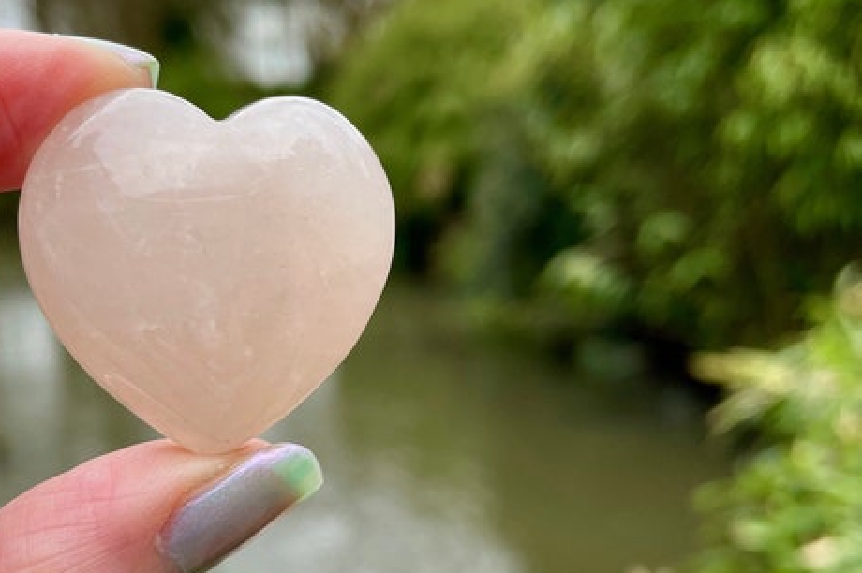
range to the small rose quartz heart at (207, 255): 17 cm
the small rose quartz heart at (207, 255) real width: 4 cm
